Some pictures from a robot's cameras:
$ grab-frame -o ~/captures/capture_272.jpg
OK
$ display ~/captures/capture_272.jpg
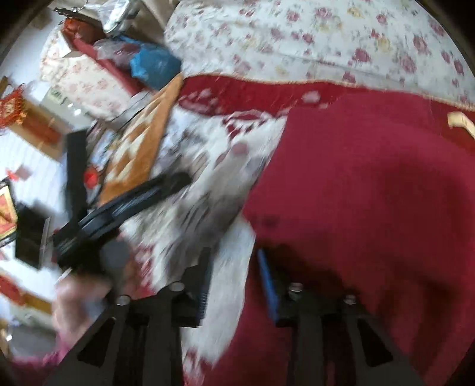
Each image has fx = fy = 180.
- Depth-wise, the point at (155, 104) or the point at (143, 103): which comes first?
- the point at (155, 104)
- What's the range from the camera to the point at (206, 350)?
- 12.3 cm
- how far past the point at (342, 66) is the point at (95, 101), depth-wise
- 72.8 cm
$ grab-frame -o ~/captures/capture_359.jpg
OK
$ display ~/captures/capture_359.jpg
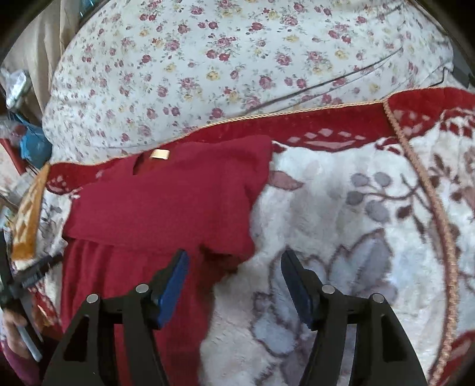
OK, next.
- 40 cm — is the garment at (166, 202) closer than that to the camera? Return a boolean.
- true
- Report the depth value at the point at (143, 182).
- 26.5 cm
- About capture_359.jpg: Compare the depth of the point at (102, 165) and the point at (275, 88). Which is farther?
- the point at (102, 165)
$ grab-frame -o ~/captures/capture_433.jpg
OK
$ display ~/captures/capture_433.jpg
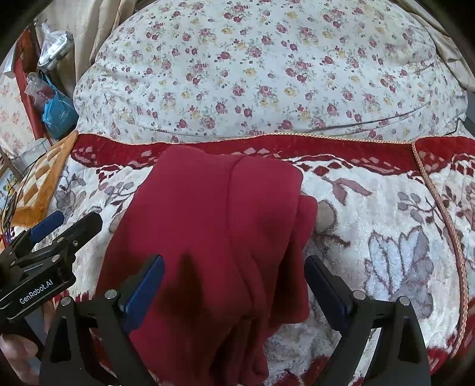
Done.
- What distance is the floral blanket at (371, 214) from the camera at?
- 19.3 cm
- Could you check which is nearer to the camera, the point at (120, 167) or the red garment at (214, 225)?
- the red garment at (214, 225)
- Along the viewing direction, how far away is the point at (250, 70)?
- 34.2 cm
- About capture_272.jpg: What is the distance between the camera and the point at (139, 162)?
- 32.2 cm
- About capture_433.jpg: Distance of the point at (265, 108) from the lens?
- 37.0 cm
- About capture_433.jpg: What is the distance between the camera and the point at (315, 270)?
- 9.0 cm
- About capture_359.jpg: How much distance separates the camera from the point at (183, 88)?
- 31.3 cm
